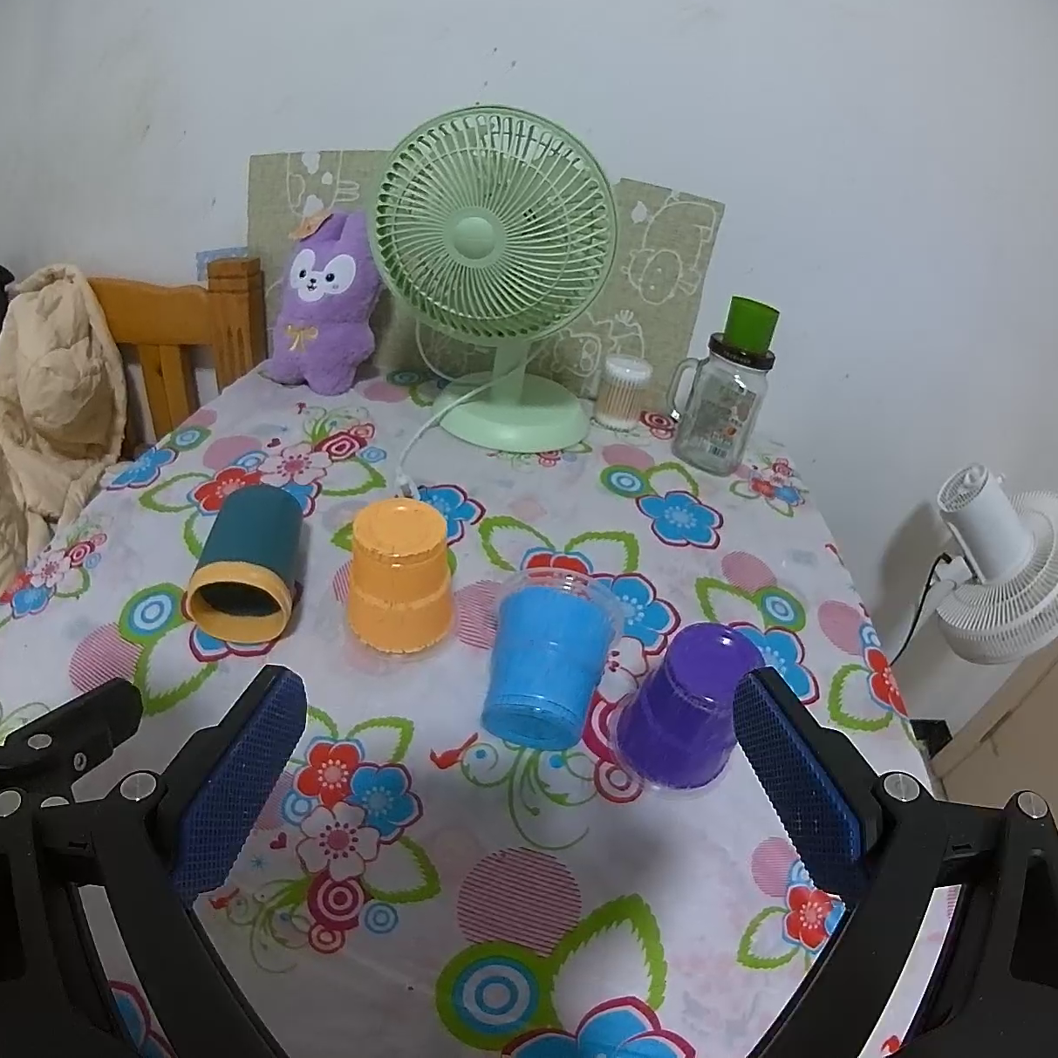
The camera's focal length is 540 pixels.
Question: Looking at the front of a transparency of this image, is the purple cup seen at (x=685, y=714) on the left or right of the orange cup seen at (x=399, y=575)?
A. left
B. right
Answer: B

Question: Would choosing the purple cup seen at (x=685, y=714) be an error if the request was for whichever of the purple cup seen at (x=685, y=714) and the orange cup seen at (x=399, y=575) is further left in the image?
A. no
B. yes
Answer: B

